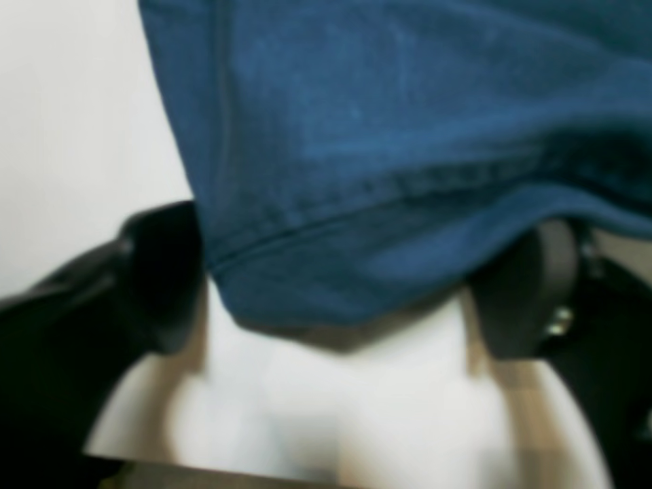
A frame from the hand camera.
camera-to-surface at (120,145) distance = 4 inches
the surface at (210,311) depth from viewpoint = 5 inches
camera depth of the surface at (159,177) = 4 inches
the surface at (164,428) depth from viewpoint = 5 inches
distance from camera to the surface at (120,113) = 4 inches
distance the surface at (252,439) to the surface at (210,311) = 2 inches
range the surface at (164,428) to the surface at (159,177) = 3 inches
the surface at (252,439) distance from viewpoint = 5 inches
